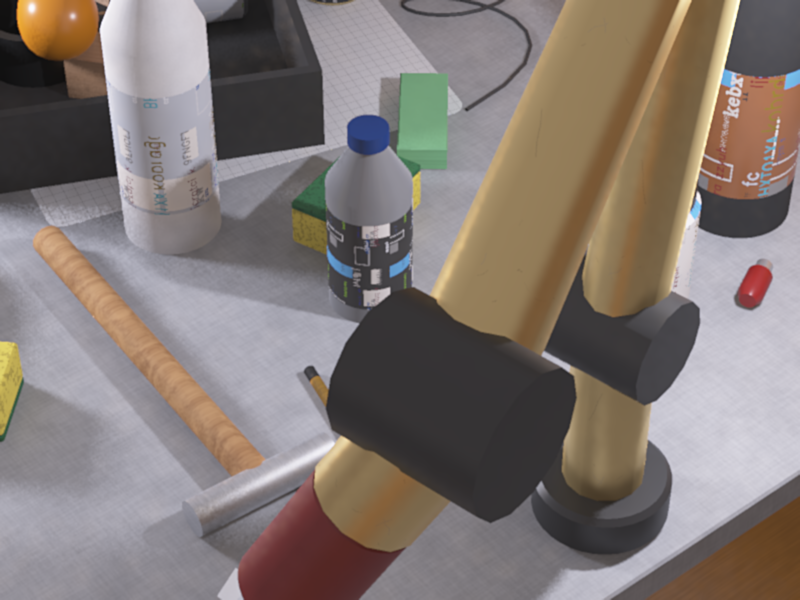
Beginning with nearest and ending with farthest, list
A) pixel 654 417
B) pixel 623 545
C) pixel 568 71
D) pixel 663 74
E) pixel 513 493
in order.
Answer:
pixel 513 493, pixel 568 71, pixel 663 74, pixel 623 545, pixel 654 417

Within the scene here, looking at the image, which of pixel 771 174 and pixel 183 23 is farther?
pixel 771 174

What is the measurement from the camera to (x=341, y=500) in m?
0.847

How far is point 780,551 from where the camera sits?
6.974ft

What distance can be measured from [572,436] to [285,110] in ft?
1.486

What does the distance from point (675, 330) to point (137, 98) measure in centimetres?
45.7

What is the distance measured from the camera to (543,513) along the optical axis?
133.0cm

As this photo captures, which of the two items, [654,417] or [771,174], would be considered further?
[771,174]

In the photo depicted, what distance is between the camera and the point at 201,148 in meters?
1.500

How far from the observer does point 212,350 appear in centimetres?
147.3

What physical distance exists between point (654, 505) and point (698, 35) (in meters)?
0.350

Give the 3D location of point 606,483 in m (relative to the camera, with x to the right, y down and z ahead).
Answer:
(0.135, 0.120, 1.306)

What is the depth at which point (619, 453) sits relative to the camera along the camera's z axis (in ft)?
4.221

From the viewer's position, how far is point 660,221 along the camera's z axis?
117.4 centimetres

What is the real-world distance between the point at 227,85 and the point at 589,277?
0.477 metres

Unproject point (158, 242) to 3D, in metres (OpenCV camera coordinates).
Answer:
(-0.186, -0.044, 1.545)

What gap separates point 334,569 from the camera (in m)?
0.867
